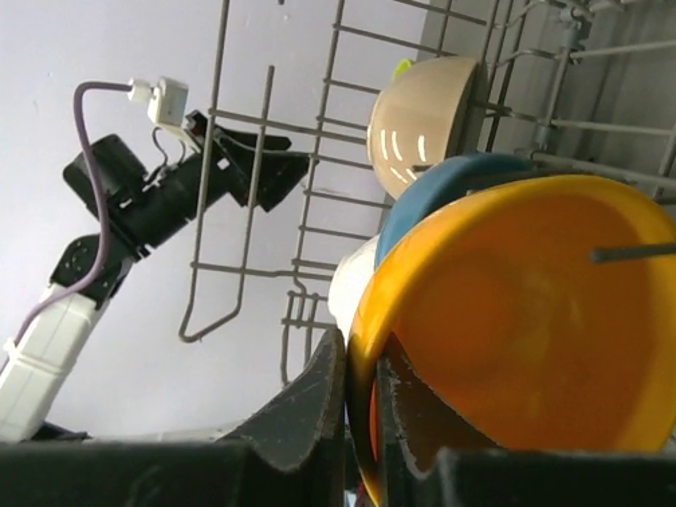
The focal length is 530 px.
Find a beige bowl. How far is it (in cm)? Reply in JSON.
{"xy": [420, 117], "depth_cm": 32.5}
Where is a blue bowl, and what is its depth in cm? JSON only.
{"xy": [470, 172], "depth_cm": 24.3}
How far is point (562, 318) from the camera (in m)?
0.18
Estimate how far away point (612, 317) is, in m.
0.17
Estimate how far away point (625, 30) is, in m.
0.30
